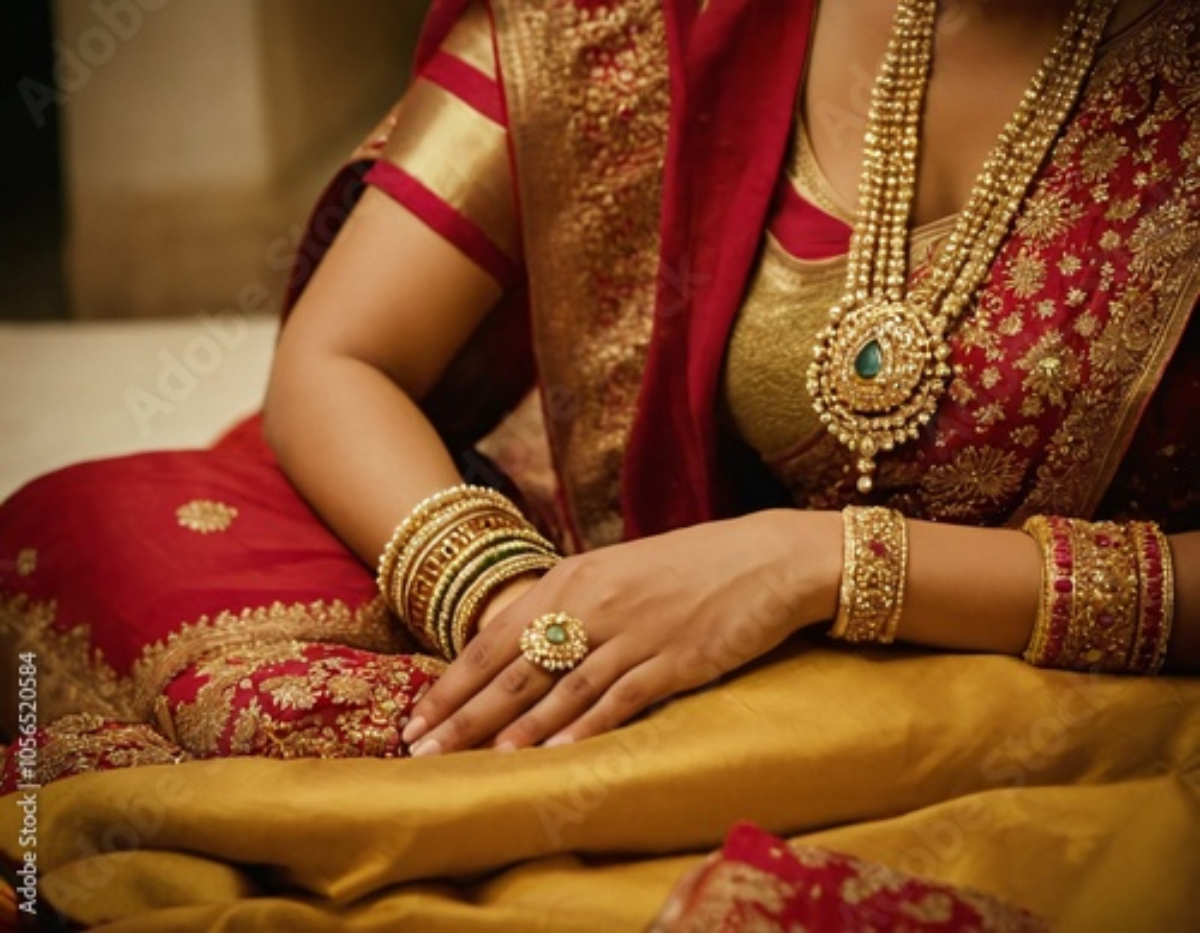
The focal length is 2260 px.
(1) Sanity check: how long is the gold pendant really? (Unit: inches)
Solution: 3
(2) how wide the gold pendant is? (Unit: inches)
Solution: 2
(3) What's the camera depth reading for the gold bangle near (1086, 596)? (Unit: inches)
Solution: 33
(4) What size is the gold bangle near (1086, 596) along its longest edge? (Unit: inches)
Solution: 2
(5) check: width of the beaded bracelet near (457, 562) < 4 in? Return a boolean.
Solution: true
